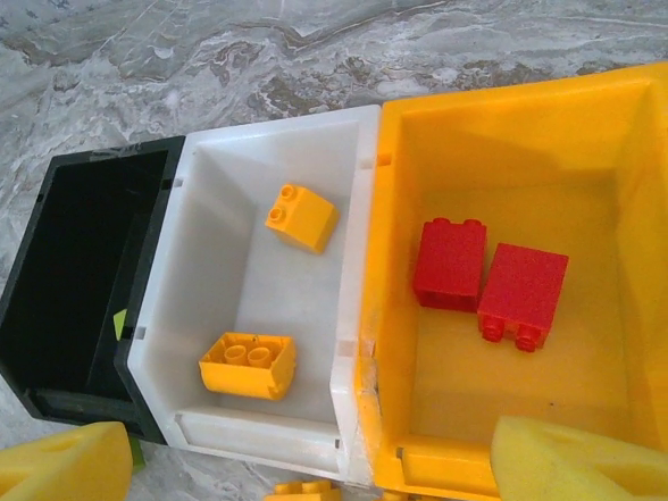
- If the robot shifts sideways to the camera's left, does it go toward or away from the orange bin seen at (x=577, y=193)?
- away from
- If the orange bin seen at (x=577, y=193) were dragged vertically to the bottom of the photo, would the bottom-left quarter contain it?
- no
